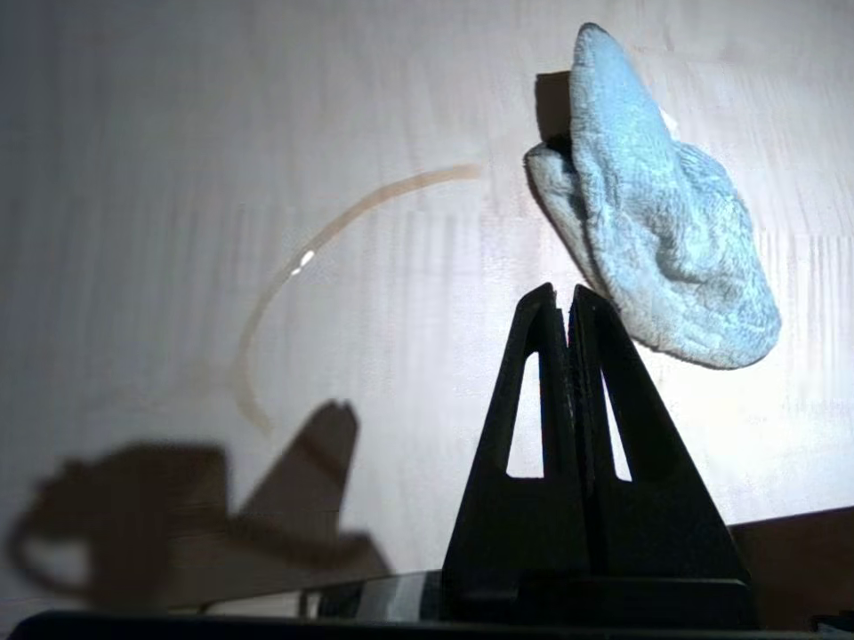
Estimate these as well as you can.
width across the fluffy pale blue-grey cloth at (646, 210): 0.106 meters
the fluffy pale blue-grey cloth at (646, 210) real-world length: 0.194 meters
range to the fluffy pale blue-grey cloth at (646, 210): 0.329 meters
